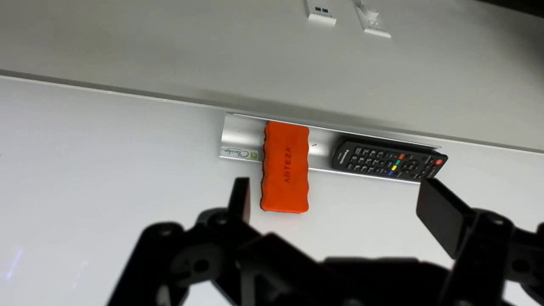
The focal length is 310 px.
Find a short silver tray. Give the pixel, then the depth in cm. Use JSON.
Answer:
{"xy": [245, 134], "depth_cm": 41.9}

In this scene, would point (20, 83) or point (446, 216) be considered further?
point (20, 83)

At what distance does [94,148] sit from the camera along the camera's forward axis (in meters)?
0.393

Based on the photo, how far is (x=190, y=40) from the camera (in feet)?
1.889

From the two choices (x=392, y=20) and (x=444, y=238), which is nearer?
(x=444, y=238)

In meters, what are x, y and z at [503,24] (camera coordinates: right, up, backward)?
(0.795, 0.452, -1.083)

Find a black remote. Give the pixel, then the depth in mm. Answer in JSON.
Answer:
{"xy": [387, 159], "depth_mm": 428}

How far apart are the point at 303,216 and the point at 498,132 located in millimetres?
509

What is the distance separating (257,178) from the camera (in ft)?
1.372

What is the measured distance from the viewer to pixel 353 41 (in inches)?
28.88

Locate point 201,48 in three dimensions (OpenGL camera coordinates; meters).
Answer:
(-0.133, 0.194, -0.571)

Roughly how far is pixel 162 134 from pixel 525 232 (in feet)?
1.294

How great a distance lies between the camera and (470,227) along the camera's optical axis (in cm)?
11.4

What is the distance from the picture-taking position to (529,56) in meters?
0.955

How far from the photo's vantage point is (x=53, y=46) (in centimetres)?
48.0

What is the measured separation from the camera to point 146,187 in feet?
1.272

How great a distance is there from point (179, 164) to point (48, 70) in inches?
9.59

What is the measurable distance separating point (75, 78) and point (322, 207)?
0.396 meters

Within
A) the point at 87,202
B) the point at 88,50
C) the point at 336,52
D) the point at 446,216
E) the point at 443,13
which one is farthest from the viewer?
the point at 443,13
